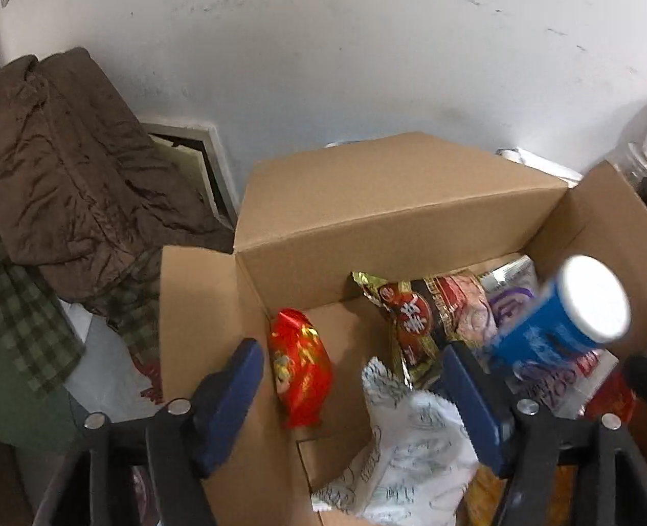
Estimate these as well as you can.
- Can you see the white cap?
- Yes.
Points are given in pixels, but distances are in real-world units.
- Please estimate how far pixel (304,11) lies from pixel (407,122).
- 21.7cm.
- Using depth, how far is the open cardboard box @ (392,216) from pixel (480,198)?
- 5.7cm.
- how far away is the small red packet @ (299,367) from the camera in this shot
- 15.8cm.
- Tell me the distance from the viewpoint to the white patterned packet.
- 11.6cm.
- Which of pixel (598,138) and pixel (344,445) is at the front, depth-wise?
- Pixel (344,445).
